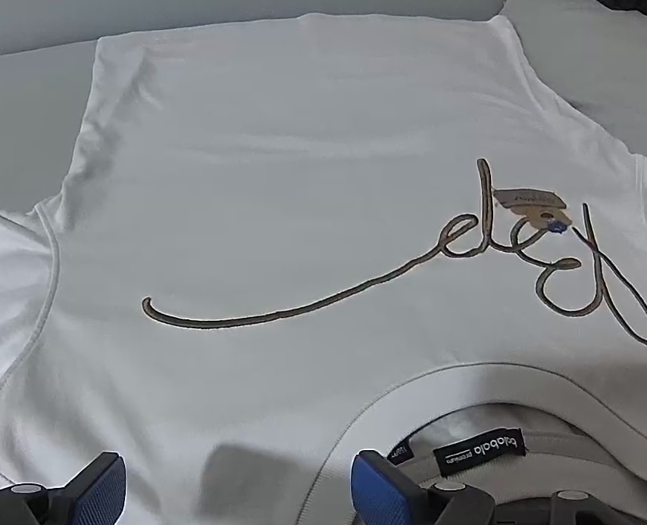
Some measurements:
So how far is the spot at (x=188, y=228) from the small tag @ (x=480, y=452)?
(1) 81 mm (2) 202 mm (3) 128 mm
(2)
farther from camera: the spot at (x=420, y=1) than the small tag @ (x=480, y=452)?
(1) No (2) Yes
(2)
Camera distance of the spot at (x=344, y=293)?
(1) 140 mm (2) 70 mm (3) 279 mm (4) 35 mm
(3)
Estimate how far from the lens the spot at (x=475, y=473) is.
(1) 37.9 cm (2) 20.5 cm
(2)
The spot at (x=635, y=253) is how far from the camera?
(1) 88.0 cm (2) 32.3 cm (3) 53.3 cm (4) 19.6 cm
(2)
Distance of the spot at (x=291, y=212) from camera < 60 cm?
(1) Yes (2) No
(1)
